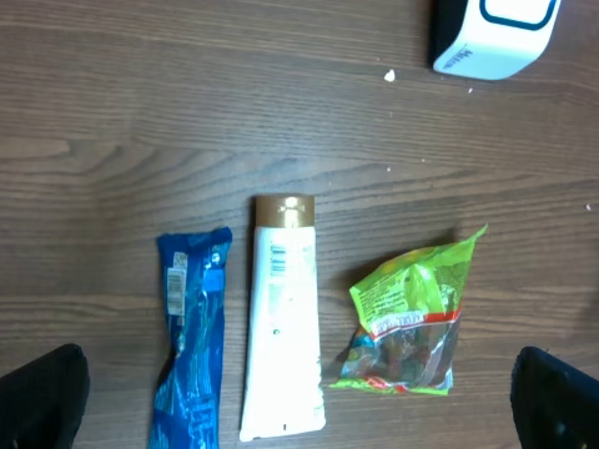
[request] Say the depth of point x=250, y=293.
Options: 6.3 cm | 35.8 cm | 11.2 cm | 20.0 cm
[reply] 35.8 cm
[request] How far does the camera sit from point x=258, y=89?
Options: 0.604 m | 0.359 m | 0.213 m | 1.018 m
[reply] 0.359 m
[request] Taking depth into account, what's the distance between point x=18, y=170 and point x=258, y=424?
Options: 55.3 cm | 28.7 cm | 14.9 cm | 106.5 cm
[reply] 28.7 cm
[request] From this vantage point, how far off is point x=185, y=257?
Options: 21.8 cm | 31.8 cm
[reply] 31.8 cm
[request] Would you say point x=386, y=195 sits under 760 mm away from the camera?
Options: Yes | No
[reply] Yes
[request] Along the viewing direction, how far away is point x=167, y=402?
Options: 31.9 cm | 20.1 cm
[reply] 31.9 cm
